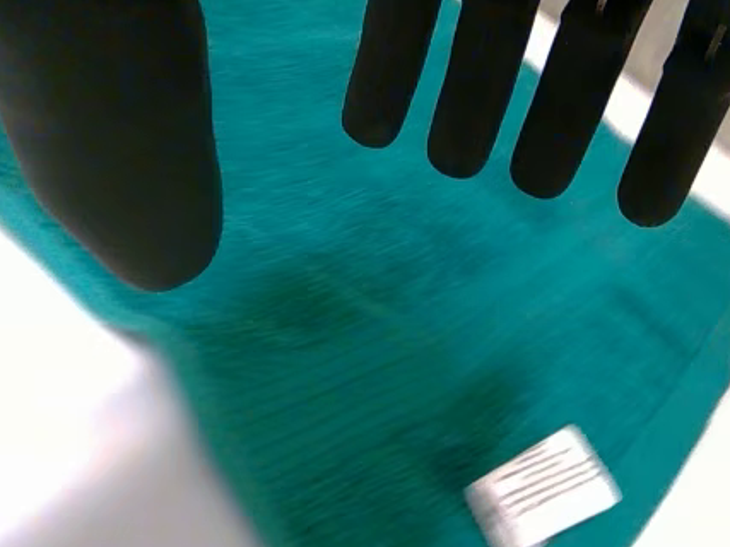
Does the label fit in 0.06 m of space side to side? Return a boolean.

true

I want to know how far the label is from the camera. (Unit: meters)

0.209

